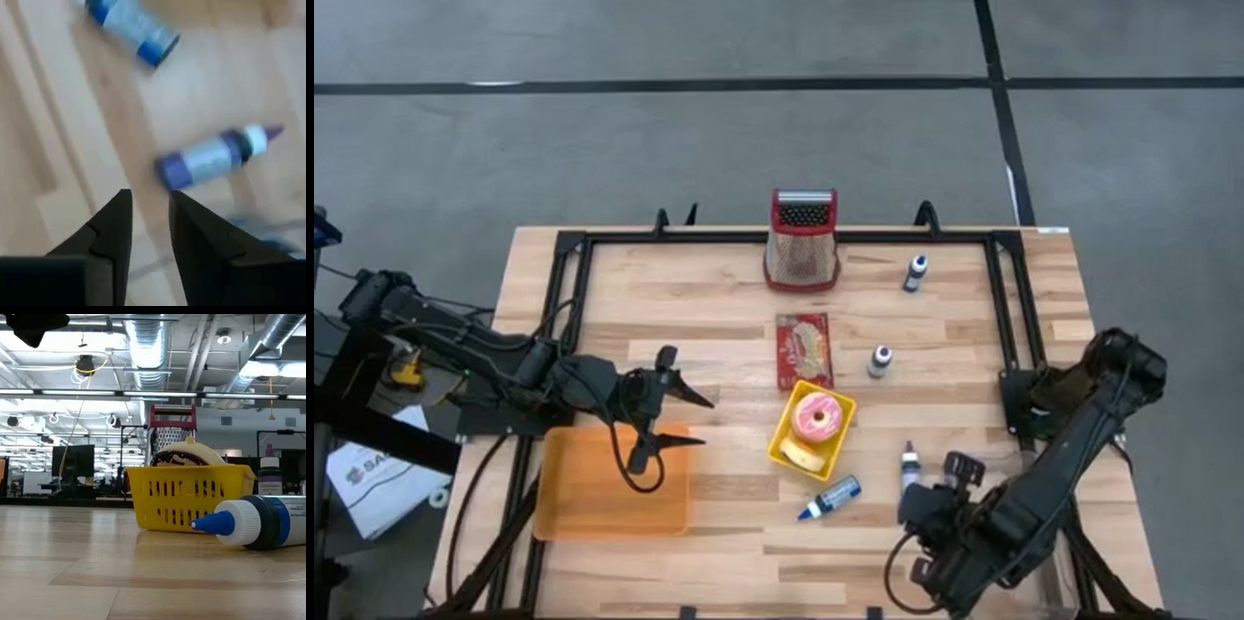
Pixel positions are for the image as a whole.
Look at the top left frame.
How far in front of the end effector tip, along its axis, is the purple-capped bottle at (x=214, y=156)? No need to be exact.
About 12 centimeters.
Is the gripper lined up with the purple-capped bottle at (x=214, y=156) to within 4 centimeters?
nope
